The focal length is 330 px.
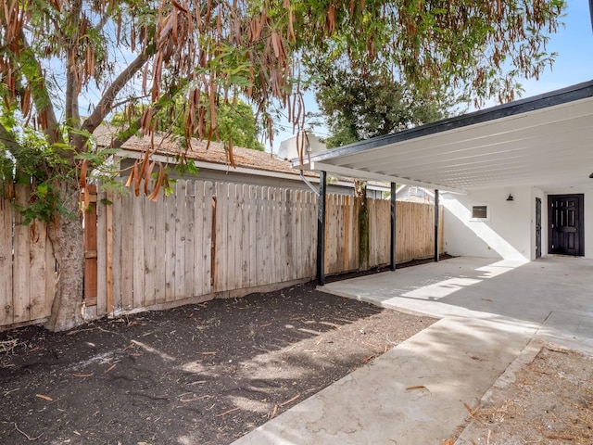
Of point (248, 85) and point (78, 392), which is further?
point (78, 392)

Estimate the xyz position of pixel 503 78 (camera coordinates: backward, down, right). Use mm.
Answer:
(-5430, -2399, 3448)

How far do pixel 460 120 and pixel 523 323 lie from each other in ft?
8.21

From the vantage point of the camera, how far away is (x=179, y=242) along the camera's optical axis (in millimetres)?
4227

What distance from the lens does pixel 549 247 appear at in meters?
11.5

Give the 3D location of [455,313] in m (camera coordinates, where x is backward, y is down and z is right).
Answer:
(-4.25, 1.19, 2.07)

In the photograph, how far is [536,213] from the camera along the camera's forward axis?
34.1 feet

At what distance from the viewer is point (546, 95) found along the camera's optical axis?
9.81 feet

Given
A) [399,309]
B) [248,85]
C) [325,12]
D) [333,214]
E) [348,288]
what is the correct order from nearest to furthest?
[248,85], [325,12], [399,309], [348,288], [333,214]

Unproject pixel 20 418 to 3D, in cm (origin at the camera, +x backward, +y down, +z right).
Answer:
(-198, 119, -167)

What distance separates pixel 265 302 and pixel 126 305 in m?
1.79

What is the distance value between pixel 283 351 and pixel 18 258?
2726 millimetres

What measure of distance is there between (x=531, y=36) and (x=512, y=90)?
79 cm

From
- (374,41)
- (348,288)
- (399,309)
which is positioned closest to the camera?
(374,41)

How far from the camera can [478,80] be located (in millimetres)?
4879

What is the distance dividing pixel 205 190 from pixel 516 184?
29.8 ft

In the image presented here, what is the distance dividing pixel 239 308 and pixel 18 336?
2268mm

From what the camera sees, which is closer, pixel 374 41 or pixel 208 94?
pixel 208 94

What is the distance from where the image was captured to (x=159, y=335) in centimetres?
334

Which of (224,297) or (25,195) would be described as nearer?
(25,195)

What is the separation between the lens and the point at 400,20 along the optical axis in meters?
3.64

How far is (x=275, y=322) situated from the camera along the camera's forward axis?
12.8 feet

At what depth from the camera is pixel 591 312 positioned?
4250mm
